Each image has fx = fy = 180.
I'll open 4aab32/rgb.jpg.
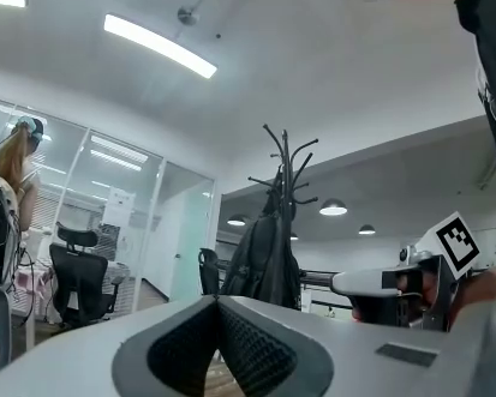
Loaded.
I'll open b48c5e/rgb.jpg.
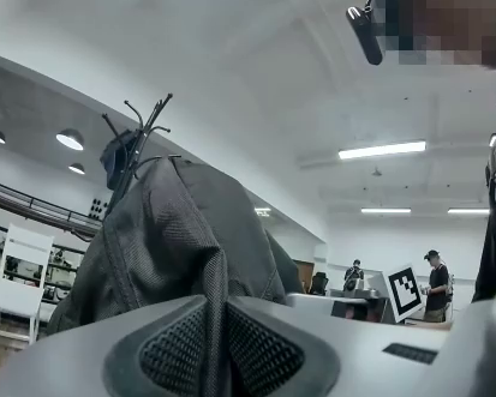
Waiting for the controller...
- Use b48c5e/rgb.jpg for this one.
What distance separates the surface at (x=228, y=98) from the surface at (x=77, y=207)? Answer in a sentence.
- Going straight from the surface at (x=228, y=98) to the surface at (x=77, y=207) covers 6.22 meters.
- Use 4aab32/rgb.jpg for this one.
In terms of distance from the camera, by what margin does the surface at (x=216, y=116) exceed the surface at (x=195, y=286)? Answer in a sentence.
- The depth gap between the surface at (x=195, y=286) and the farther surface at (x=216, y=116) is 0.39 meters.
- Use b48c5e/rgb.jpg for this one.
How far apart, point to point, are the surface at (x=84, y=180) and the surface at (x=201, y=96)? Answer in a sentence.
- Measured point to point, the surface at (x=84, y=180) and the surface at (x=201, y=96) are 5.75 meters apart.
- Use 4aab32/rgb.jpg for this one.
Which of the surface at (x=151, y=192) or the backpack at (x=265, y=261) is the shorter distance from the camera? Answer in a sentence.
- Of the surface at (x=151, y=192) and the backpack at (x=265, y=261), the shallower in depth is the backpack at (x=265, y=261).
